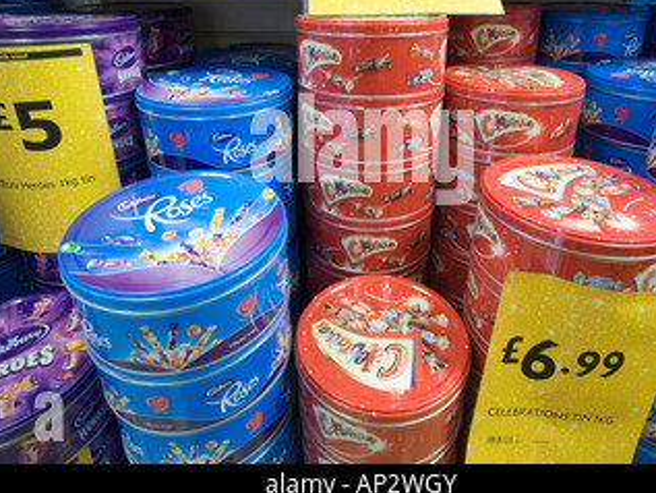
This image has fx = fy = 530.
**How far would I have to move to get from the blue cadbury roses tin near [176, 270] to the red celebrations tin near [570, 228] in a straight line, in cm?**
Roughly 39.2 cm in a straight line.

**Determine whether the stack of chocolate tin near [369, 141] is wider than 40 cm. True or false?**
false

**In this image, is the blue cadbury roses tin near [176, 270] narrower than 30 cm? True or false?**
true

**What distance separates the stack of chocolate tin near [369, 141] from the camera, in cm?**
Roughly 72.4 cm from the viewpoint.

